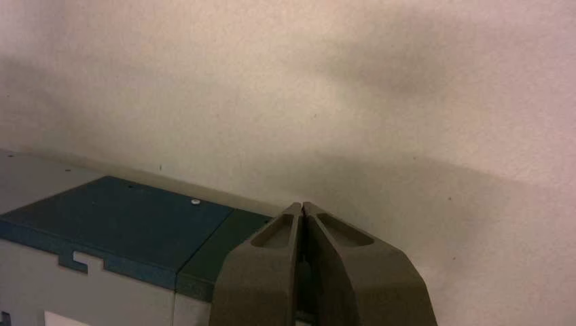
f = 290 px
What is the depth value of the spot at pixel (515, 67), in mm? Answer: 147 mm.
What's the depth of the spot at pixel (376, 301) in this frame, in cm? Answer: 7.0 cm.
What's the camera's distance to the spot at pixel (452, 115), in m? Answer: 0.157 m.
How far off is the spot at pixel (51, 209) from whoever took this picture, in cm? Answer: 15.6 cm.
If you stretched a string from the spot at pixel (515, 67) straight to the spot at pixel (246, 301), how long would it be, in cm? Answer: 17.1 cm.
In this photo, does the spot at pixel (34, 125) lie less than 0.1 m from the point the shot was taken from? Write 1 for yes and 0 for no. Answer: 0
